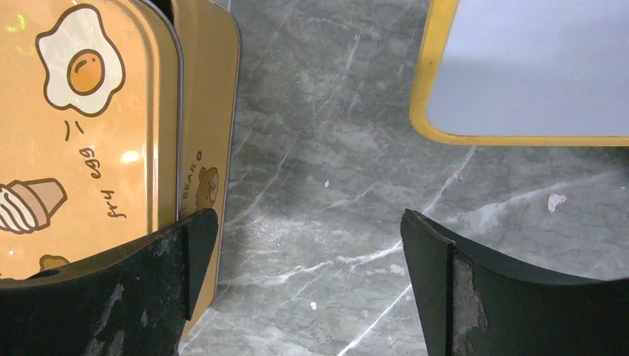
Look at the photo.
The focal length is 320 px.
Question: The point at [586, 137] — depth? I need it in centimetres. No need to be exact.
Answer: 13 centimetres

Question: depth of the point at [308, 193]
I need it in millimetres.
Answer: 176 millimetres

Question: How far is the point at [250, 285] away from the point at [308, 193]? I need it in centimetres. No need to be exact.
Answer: 7 centimetres

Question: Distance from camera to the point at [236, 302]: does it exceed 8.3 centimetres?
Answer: yes

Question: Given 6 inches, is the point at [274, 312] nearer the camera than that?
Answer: no

